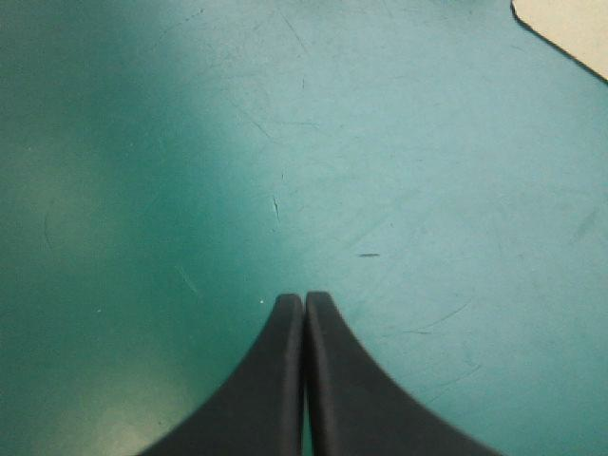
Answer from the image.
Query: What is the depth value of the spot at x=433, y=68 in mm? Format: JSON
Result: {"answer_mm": 246}
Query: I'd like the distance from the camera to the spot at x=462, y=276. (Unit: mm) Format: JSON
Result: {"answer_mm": 211}
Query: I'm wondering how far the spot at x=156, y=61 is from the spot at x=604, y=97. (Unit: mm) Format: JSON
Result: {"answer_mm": 232}
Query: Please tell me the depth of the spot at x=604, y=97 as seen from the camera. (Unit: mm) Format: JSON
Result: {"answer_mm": 233}
